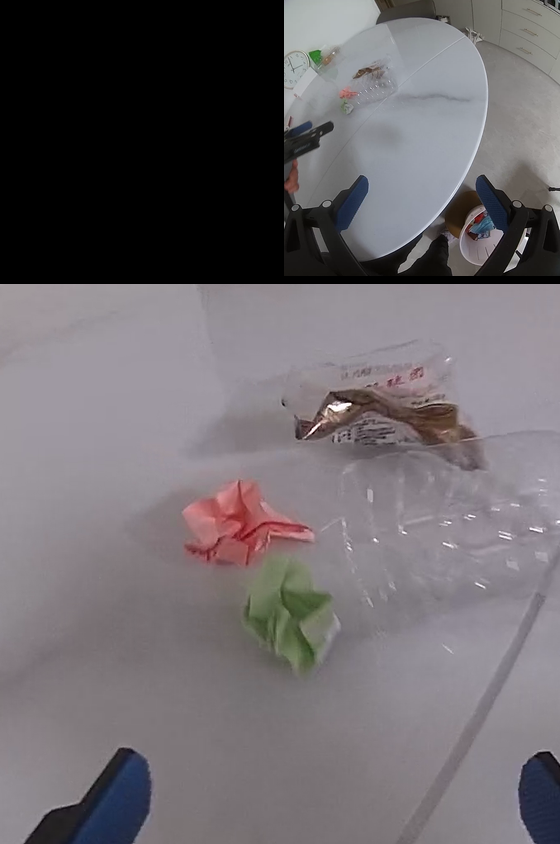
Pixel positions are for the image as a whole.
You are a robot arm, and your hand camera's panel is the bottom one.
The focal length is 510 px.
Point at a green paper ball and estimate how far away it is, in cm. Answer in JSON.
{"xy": [290, 620], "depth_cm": 19.5}
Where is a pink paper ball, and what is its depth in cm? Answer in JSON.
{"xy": [237, 521], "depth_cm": 22.4}
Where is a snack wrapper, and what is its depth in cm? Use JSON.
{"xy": [384, 408], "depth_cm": 23.4}
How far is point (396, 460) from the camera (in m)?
0.264
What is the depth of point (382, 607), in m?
0.222
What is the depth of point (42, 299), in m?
0.437
